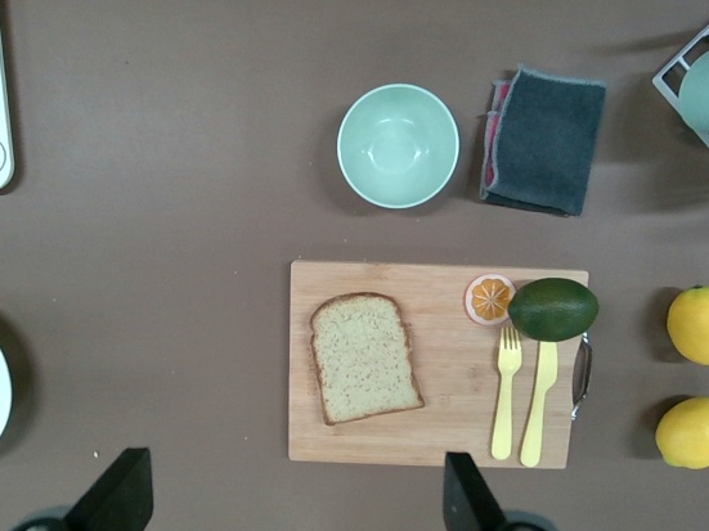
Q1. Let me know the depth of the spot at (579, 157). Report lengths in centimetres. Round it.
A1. 54 centimetres.

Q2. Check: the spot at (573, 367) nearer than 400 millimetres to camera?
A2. no

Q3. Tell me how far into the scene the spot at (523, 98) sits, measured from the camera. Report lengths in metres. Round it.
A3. Around 0.53 metres.

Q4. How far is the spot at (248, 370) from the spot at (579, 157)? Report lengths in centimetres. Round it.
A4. Around 43 centimetres, point to point.

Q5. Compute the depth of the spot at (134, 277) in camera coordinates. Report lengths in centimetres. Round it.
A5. The spot at (134, 277) sits about 56 centimetres away.

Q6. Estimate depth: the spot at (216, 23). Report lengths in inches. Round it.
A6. Around 21 inches.

